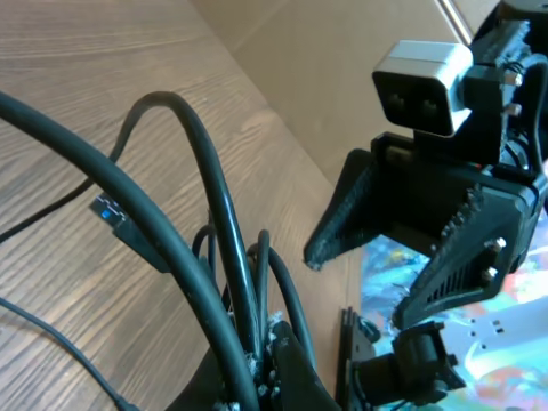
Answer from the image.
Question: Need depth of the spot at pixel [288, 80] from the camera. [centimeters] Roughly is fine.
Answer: 91

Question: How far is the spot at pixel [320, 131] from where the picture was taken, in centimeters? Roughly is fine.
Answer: 95

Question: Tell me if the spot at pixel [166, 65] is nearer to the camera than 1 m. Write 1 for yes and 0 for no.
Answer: 1

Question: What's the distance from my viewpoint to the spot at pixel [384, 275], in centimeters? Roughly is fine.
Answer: 110

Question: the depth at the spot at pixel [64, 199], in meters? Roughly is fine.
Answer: 0.34

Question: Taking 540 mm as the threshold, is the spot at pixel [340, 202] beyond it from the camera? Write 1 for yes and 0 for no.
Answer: 0

